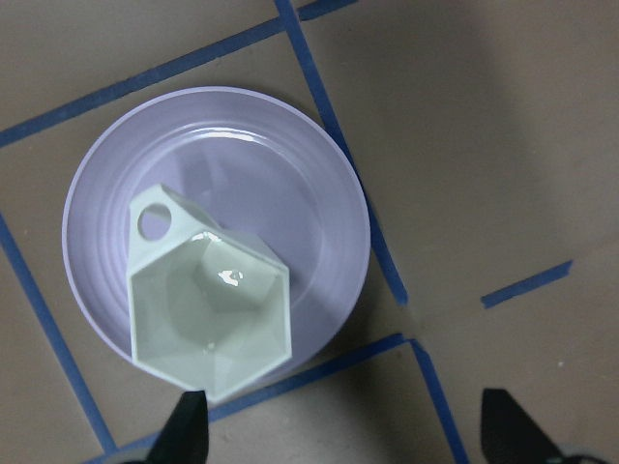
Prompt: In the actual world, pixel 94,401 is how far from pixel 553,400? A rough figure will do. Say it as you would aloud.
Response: thirty-five centimetres

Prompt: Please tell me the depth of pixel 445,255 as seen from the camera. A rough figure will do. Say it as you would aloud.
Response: thirty-four centimetres

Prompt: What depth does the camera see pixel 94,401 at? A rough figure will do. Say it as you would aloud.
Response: thirty-three centimetres

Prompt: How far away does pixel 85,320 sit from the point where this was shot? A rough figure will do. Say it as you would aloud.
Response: thirty-three centimetres

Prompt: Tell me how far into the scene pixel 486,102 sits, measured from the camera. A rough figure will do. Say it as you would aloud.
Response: thirty-three centimetres

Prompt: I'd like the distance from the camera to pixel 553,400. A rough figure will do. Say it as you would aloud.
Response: thirty-five centimetres

